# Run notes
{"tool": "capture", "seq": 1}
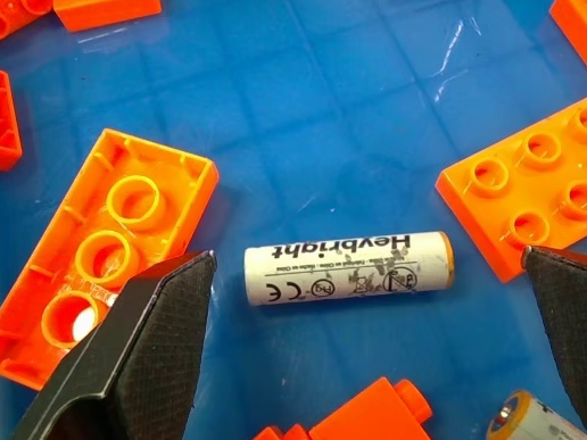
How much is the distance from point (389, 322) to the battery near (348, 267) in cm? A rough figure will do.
2
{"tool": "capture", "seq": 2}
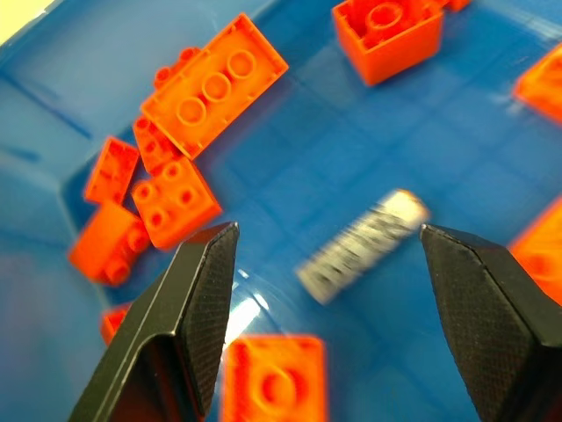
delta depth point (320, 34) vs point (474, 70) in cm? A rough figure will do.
3
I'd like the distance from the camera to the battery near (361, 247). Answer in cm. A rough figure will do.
13
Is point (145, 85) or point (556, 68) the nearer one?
point (556, 68)
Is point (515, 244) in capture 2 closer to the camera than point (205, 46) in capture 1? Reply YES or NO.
YES
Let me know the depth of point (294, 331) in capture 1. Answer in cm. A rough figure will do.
11
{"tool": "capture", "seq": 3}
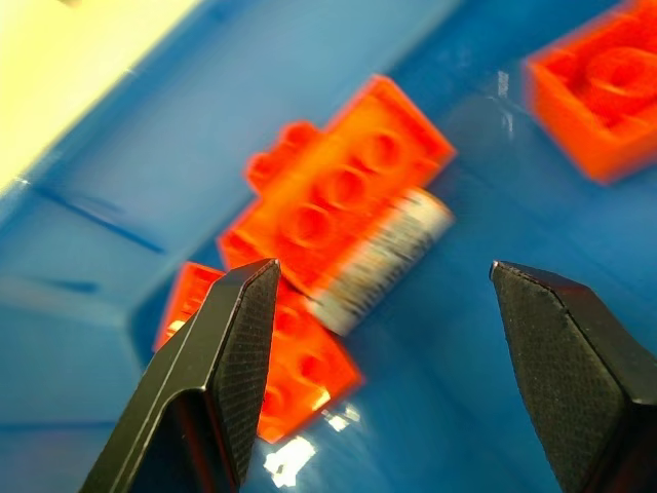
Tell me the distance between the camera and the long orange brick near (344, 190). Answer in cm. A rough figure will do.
13
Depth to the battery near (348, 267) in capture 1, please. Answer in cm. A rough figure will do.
10
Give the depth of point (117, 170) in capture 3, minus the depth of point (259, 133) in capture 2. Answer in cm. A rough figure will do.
-4
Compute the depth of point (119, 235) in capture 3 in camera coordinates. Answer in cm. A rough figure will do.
14
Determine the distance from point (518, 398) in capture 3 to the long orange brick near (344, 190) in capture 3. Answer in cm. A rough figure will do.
7
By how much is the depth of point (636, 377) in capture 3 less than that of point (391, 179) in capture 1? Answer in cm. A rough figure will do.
7
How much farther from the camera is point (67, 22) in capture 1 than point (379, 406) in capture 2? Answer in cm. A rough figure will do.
4
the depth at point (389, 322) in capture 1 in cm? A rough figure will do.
11
